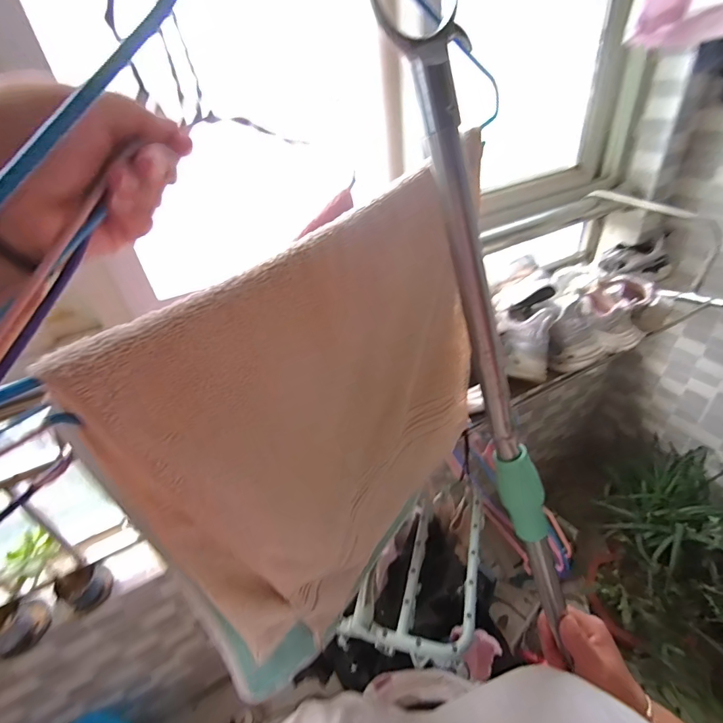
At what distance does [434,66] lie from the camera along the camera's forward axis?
0.192m

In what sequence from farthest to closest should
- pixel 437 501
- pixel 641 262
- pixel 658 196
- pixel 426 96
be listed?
pixel 658 196
pixel 641 262
pixel 437 501
pixel 426 96

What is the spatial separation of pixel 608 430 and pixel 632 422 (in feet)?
0.283

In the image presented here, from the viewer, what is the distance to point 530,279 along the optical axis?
738 millimetres

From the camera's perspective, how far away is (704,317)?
1.216 meters

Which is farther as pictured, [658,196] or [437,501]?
[658,196]

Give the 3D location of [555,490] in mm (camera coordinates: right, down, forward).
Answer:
(773, 516, 1570)

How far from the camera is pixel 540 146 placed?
3.901ft

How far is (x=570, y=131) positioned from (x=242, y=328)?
49.55 inches

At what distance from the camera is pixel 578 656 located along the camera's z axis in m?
0.358

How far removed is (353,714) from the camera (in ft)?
0.940

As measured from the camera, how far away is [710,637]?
3.445ft

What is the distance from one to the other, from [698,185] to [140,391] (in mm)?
1461

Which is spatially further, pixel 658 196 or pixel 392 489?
pixel 658 196

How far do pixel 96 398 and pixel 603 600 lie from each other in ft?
4.908

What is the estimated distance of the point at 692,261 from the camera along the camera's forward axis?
1189 mm

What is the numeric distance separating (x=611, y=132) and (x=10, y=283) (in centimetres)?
140.1

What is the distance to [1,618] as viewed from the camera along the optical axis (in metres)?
0.802

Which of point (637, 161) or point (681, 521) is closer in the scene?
point (637, 161)

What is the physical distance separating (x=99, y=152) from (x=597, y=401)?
1785 millimetres

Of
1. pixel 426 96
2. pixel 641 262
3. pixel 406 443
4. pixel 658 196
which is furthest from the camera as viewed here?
pixel 658 196

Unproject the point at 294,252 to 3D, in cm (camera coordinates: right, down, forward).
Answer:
(-3.5, -5.6, 20.3)

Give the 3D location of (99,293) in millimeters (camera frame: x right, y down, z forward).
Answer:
(-442, -115, 664)
